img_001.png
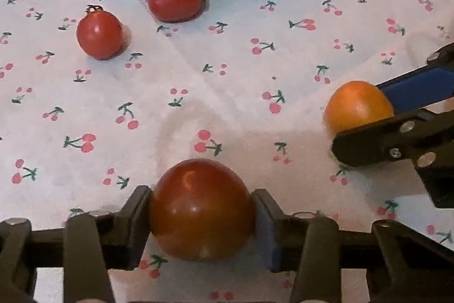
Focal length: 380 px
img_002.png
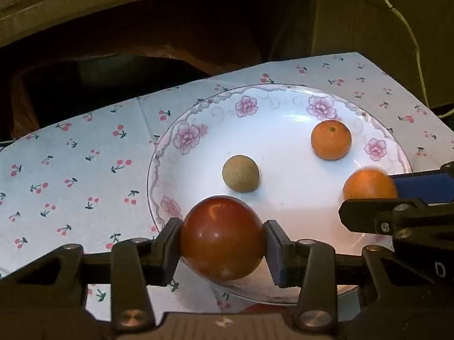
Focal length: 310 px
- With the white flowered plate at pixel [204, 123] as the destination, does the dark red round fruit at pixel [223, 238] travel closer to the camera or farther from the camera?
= farther
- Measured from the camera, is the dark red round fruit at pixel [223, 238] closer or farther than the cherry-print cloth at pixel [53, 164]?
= closer
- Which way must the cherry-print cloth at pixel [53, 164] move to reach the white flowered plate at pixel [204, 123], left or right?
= right
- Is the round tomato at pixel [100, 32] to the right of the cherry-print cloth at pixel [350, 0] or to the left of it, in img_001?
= left
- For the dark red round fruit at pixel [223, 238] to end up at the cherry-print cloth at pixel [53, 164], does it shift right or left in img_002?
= left
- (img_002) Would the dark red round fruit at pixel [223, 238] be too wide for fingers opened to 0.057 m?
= Nope
